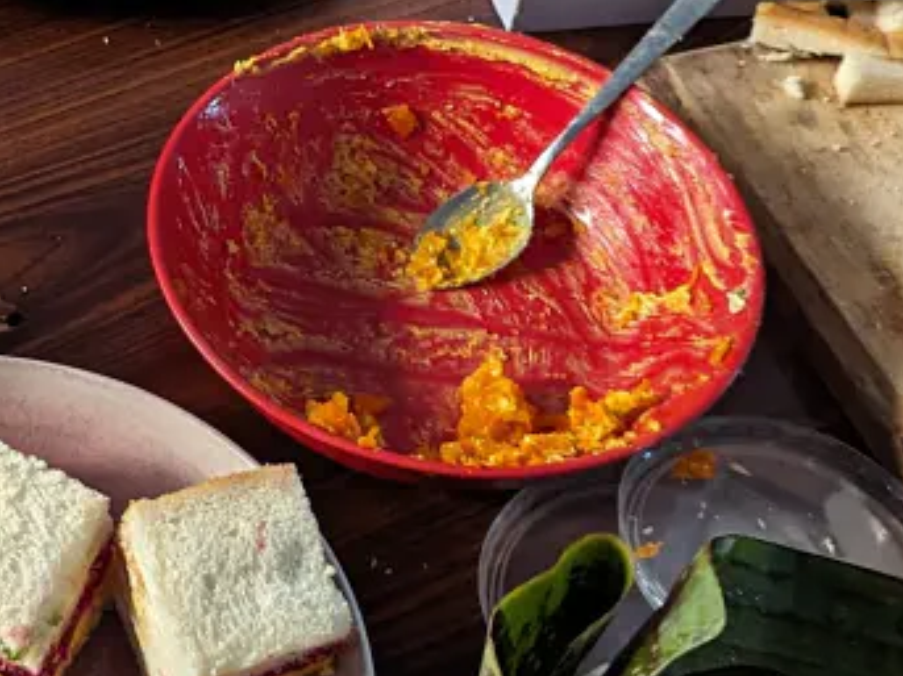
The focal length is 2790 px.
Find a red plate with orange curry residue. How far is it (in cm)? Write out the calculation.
Position in the image: (448, 356)
Opposite edges: (154, 182), (748, 330)
Size in the image = sqrt((748 - 154)**2 + (330 - 182)**2) = 612 px
Physical size ~ 19.9 cm
Depth = focal length * physical size / size in the image = 2790 * 19.9 / 612 = 90.7 cm
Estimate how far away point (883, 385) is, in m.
0.873
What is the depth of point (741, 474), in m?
0.862
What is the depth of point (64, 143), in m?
0.932
